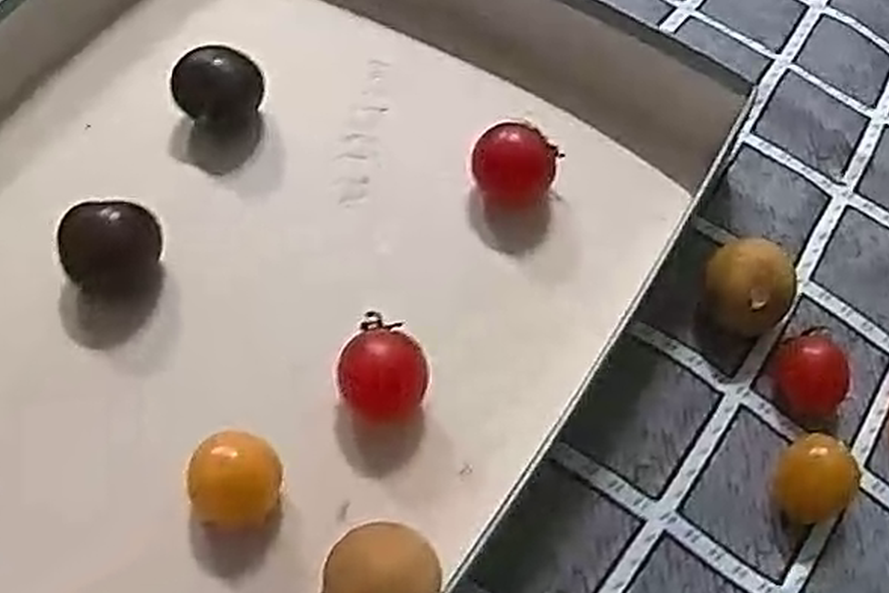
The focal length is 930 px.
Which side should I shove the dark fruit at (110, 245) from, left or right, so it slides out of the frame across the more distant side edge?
Left

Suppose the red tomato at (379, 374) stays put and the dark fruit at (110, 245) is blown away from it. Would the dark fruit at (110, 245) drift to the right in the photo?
No

